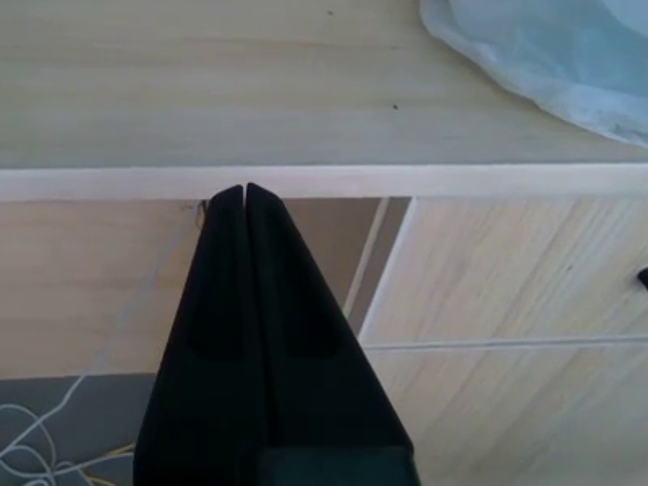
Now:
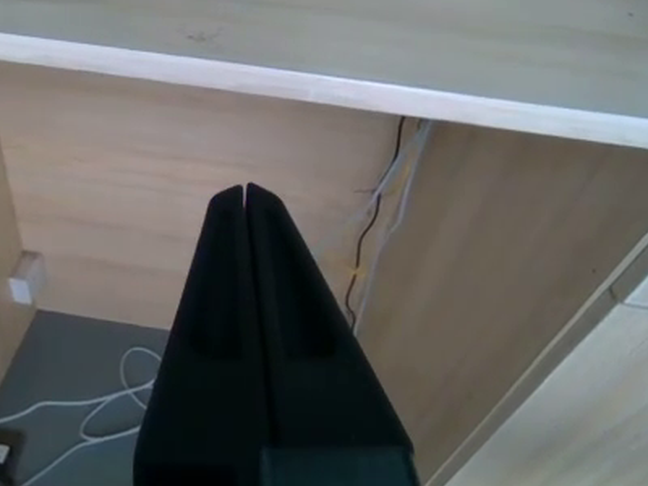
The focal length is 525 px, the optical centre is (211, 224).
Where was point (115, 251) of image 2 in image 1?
out of view
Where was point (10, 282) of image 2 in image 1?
out of view
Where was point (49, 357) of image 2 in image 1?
out of view
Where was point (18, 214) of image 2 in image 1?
out of view
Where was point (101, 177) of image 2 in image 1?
out of view
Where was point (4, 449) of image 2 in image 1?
out of view
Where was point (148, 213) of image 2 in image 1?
out of view
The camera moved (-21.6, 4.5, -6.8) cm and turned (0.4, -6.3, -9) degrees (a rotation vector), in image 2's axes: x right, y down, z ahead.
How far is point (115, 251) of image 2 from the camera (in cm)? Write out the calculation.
In image 1: out of view, so can't triangulate
Depth ≈ 118.2 cm
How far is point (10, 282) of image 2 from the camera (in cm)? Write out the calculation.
In image 1: out of view, so can't triangulate
Depth ≈ 115.4 cm
